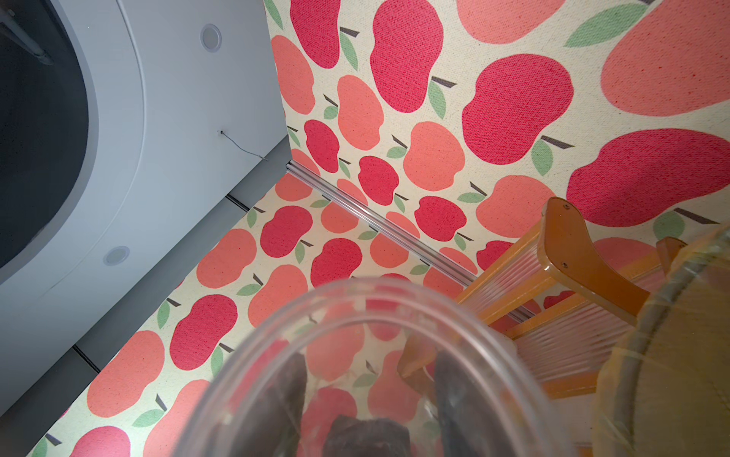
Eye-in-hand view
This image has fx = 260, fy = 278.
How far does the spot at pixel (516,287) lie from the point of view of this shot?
Approximately 29.5 centimeters.
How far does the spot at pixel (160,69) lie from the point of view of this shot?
Approximately 142.9 centimeters.
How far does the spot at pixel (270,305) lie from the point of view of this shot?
Approximately 76.4 centimeters.
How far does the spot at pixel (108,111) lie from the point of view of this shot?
Approximately 133.1 centimeters.
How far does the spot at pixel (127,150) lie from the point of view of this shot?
Approximately 150.1 centimeters.
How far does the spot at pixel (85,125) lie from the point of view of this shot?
Approximately 133.4 centimeters.
